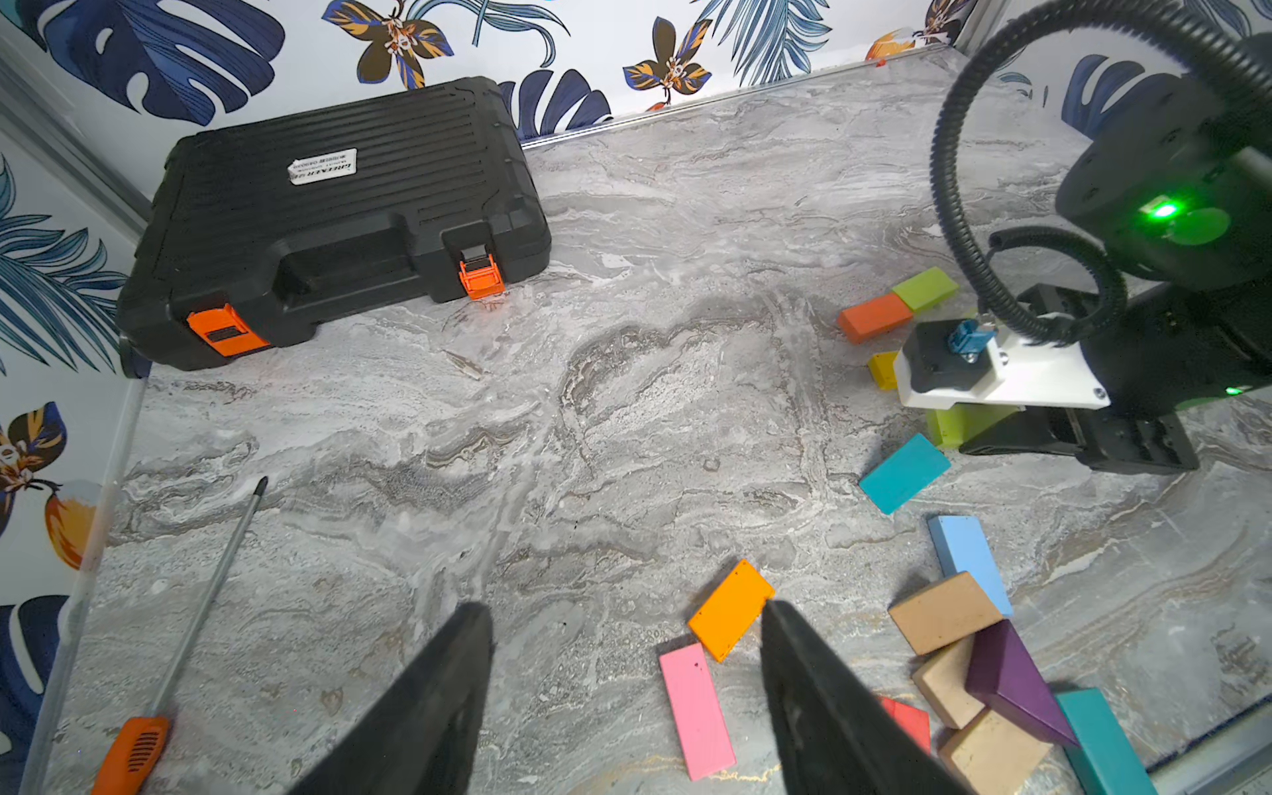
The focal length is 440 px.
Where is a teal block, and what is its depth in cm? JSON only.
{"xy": [1106, 763], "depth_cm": 24.9}
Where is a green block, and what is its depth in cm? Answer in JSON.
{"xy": [929, 288], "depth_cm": 43.0}
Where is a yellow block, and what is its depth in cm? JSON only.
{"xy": [881, 362], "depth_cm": 39.2}
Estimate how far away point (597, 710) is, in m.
0.284
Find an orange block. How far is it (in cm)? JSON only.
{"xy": [731, 611], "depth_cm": 29.7}
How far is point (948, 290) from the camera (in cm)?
42.8
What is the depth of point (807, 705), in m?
0.076
